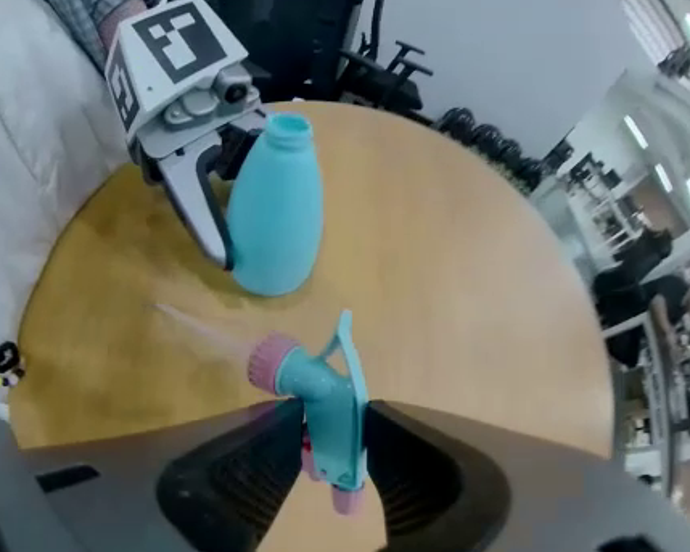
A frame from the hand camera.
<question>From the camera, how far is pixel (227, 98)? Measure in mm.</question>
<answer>141 mm or so.</answer>
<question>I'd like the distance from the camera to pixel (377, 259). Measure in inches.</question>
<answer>Pixel (377, 259) sits about 11.4 in away.</answer>
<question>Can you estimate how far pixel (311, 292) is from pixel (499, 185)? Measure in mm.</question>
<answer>About 586 mm.</answer>
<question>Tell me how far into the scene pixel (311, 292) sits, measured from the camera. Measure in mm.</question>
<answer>Roughly 238 mm from the viewpoint.</answer>
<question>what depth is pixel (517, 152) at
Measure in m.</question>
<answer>Around 2.292 m.</answer>
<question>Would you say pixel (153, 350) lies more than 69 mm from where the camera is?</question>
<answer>yep</answer>
